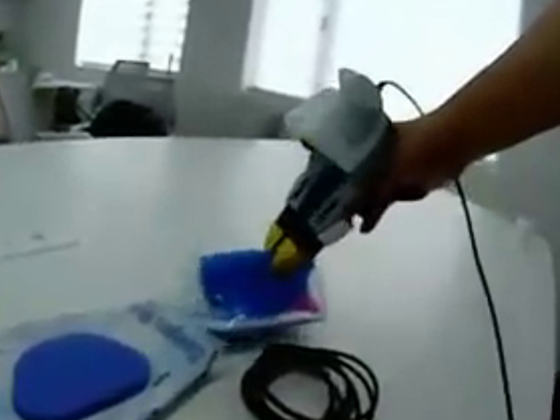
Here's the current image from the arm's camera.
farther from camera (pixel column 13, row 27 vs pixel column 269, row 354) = Pixel column 13, row 27
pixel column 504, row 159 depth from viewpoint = 1.90 m
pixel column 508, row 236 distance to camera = 1.05 m
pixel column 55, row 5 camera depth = 4.18 m
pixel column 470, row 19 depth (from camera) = 1.98 m
